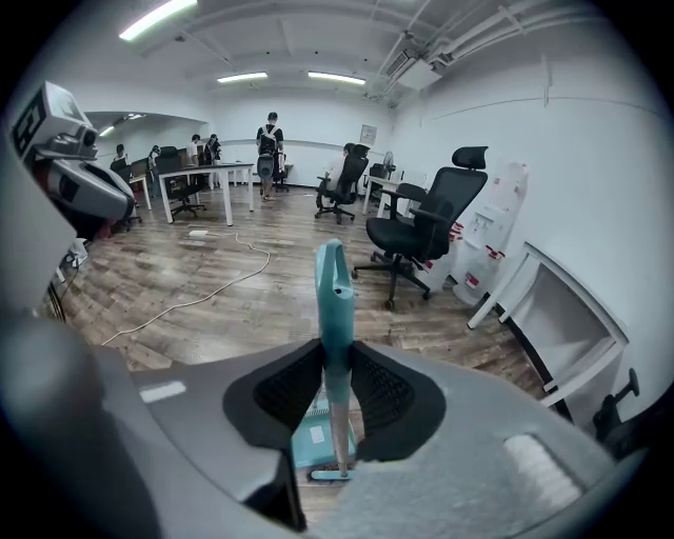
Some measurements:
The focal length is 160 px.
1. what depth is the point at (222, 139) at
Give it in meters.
The camera is 3.48 m from the point at (222, 139).
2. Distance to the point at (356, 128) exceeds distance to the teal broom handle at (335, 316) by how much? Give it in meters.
Close to 3.51 m.
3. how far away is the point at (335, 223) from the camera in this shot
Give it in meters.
About 2.30 m from the camera.
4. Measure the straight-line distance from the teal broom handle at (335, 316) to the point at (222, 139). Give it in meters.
My estimate is 6.32 m.
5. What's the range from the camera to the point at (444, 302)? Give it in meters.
The point at (444, 302) sits about 1.19 m away.
